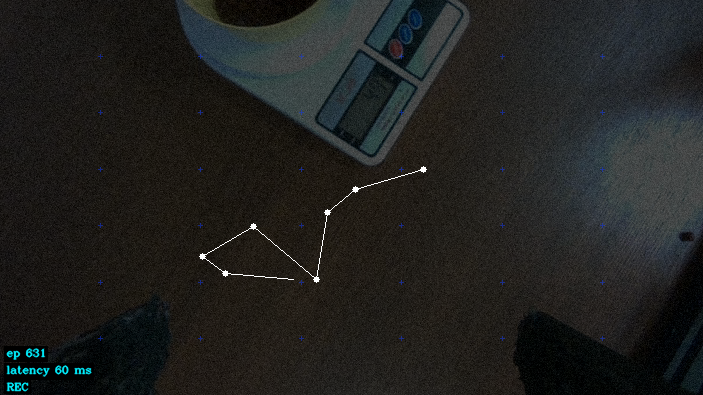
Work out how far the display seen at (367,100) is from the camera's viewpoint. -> about 11.6in
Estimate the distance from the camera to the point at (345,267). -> about 12.0in
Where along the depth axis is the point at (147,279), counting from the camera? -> about 12.1in
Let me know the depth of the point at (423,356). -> about 11.7in
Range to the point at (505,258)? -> about 11.9in
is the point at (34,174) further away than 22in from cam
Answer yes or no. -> no
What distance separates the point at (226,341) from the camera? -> about 11.9in
